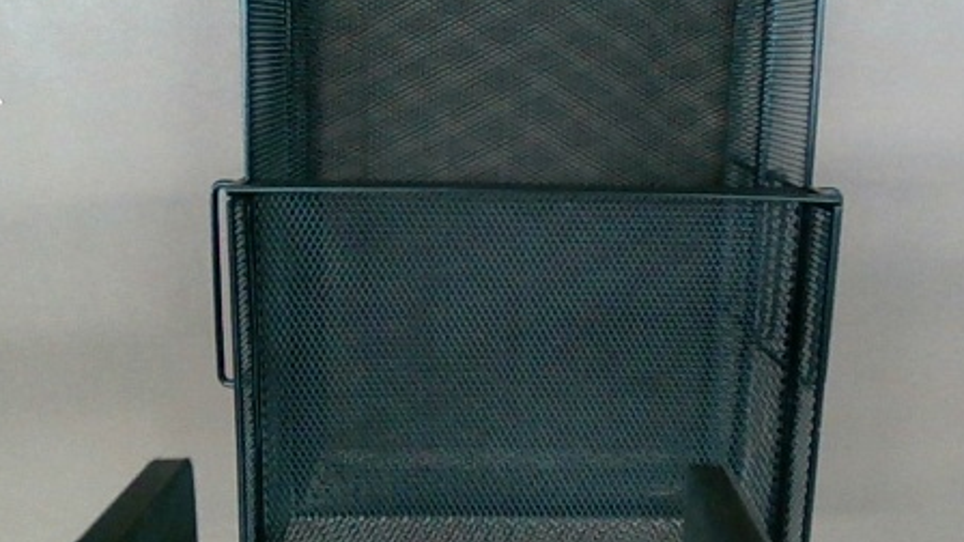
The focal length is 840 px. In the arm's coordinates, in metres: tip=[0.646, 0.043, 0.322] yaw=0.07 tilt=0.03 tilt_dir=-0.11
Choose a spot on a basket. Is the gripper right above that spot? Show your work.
Basket: pixel (485, 371)
Going straight down, the gripper lands at: (464, 218)
Offset right in the picture ≈ 0.010 m
Offset up in the picture ≈ -0.088 m
Picture right, in the arm's axes = (cos(yaw), sin(yaw)) = (cos(0.07), sin(0.07)) = (0.998, 0.070)
Picture up, in the arm's axes = (-sin(yaw), cos(yaw)) = (-0.070, 0.998)
Move = offset right · picture right + offset up · picture up = 0.010 · (0.998, 0.070) + (-0.088) · (-0.070, 0.998) = (0.016, -0.087) m
New position = tip + move = (0.646, 0.043) + (0.016, -0.087) = (0.662, -0.044) m
Distance to move = √(0.016² + (-0.087)²) = 0.088 m
Lined up (within 0.02 m)? 0.088 ≥ 0.02, so no
